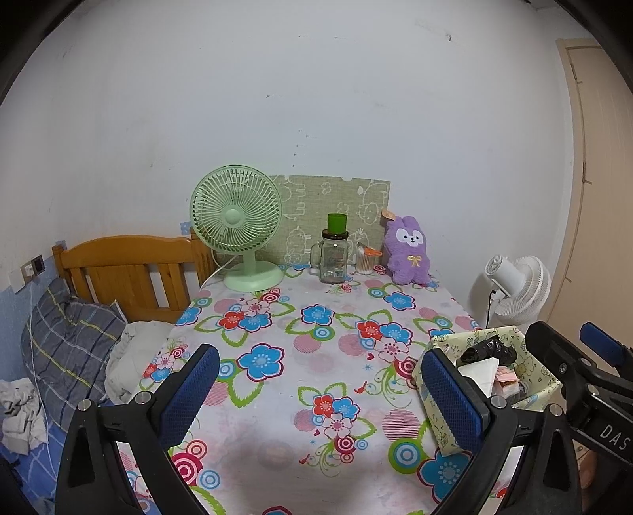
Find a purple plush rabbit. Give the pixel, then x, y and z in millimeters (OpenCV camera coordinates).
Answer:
[408, 249], at (257, -79, 668)

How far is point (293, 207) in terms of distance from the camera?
71.9cm

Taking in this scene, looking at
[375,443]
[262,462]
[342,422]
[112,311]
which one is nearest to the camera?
[262,462]

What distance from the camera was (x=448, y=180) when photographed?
696 mm

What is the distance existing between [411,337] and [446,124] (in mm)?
686

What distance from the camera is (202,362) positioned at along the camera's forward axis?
3.69 inches

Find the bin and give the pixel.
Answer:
[530, 368]

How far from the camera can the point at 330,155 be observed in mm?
656

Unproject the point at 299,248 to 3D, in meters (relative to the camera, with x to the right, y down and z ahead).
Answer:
(-0.064, -0.089, 0.776)

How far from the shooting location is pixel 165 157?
0.603 meters

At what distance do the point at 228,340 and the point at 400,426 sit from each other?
1.122ft

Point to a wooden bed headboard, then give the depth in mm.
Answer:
[131,269], 720 mm

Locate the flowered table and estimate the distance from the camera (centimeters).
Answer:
[300, 340], 45.5 centimeters

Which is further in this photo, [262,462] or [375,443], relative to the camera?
[375,443]

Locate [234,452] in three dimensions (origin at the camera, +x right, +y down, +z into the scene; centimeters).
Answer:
(-10.8, 22.3, 23.7)

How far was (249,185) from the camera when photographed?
475 millimetres

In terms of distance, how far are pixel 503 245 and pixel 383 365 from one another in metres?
0.830

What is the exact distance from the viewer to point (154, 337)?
530mm

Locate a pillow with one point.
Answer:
(67, 349)

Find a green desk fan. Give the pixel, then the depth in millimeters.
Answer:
[237,226], 501 millimeters

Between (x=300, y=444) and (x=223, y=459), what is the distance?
10.4cm

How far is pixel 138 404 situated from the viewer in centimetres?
6.0

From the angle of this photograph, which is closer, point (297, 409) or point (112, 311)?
point (297, 409)
